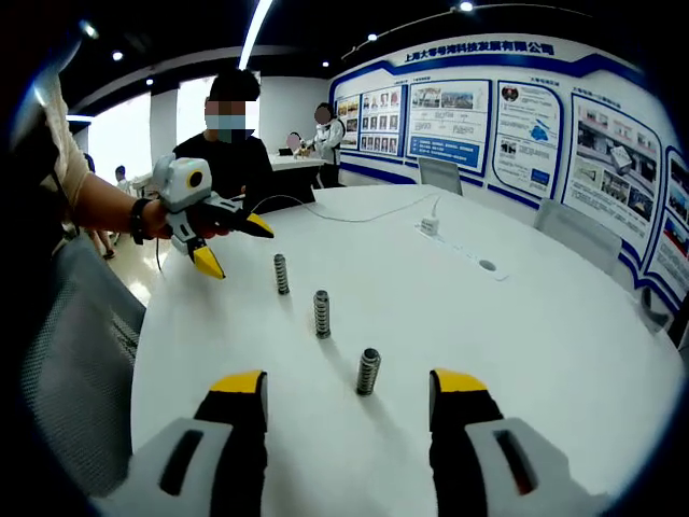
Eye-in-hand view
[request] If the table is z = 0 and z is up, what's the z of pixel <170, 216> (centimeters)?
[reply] 12.0 cm
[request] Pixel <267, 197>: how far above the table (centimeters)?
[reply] 3.7 cm
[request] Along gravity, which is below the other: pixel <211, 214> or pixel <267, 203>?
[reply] pixel <267, 203>
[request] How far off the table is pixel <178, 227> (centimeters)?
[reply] 10.7 cm
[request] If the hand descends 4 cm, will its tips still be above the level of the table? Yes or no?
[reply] yes
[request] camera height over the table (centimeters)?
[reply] 19.3 cm
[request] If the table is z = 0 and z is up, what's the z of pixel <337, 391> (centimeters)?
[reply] 0.0 cm
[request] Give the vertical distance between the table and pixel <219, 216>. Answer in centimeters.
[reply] 10.3 cm
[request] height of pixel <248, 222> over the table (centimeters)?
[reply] 9.2 cm
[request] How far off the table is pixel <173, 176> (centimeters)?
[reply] 17.4 cm
